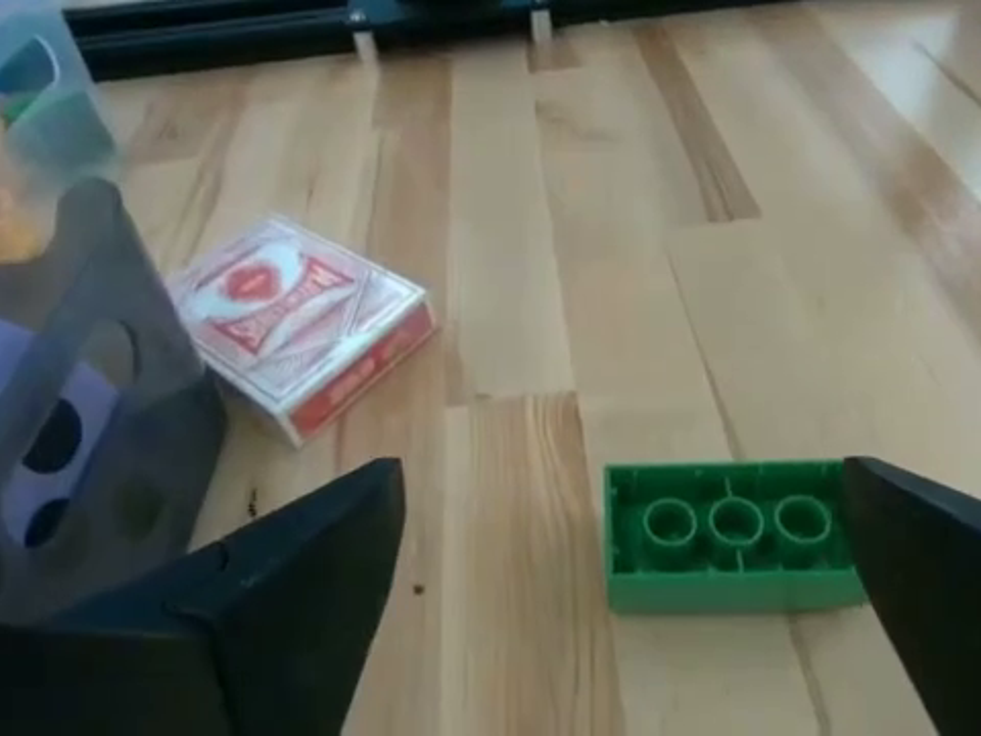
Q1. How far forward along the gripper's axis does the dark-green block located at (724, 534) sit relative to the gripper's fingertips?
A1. 4.7 cm

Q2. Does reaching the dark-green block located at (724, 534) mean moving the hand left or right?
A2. right

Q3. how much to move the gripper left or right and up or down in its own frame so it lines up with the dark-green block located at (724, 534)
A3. 2.8 cm to the right / 4.0 cm down

